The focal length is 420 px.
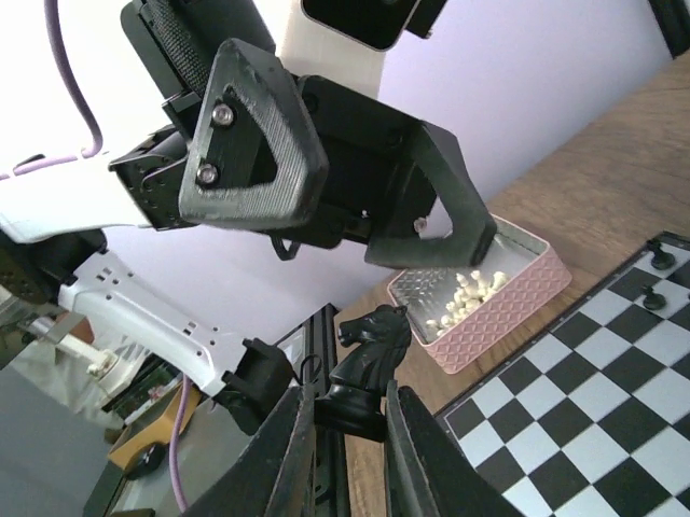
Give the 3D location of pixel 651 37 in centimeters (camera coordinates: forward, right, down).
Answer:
(67.2, 49.8, -35.7)

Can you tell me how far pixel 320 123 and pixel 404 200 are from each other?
1.88 inches

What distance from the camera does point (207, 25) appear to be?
0.20 m

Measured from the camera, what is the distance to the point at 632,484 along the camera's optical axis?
262 mm

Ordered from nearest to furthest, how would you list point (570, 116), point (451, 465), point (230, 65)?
point (451, 465) < point (230, 65) < point (570, 116)

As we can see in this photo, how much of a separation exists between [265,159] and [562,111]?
714 mm

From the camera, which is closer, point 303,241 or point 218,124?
point 218,124

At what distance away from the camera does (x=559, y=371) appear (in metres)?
0.35

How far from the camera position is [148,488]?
745mm

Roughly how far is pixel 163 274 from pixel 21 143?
11.74 inches

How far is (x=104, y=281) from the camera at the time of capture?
43.8cm

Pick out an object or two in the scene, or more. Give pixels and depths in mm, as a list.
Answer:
- upright black knight [369,361]: 96 mm

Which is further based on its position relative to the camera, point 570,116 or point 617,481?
point 570,116

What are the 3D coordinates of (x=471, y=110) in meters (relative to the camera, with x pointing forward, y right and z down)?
(0.697, 0.214, -0.247)

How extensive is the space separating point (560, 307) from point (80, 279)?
1.614 ft

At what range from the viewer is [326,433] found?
51.5 centimetres

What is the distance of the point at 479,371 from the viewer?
0.44 meters

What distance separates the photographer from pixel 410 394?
0.08m
